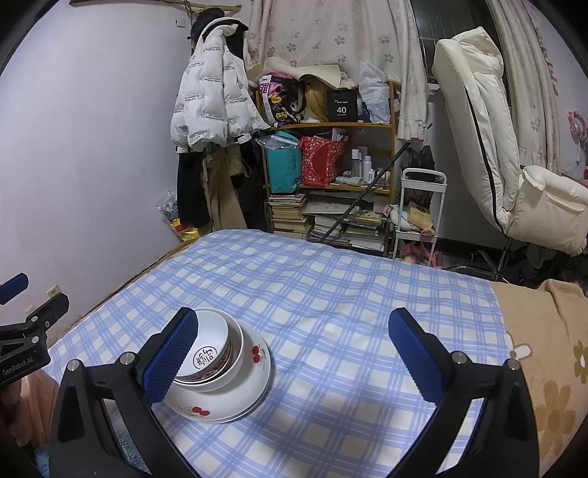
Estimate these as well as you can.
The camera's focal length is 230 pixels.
Prompt: Tell me which of the spot at pixel (197, 261) and the stacked bowls seen at (221, 371) sits nearer to the lens.
Response: the stacked bowls seen at (221, 371)

Prompt: How much greater is the camera distance to the spot at pixel (219, 227) than to the spot at pixel (436, 323)? No need to be exact.
Response: around 102 centimeters

Prompt: what depth is the spot at pixel (206, 375) at
No need to be exact.
Response: around 23 centimeters

Prompt: What is the depth value of the spot at pixel (431, 301)? No need to be exact.
Response: around 39 centimeters

Prompt: How far away from the viewer does the spot at pixel (426, 237) sit? No need to be exact.
Response: around 86 centimeters

Prompt: I need the actual distance from the spot at pixel (233, 91) to the stacked bowls seen at (221, 371), not the on-screen one. No need to be exact.
Response: around 115 centimeters

Prompt: Calculate the distance from the spot at pixel (197, 261) to the spot at pixel (206, 375). No need to be exact.
Response: around 40 centimeters

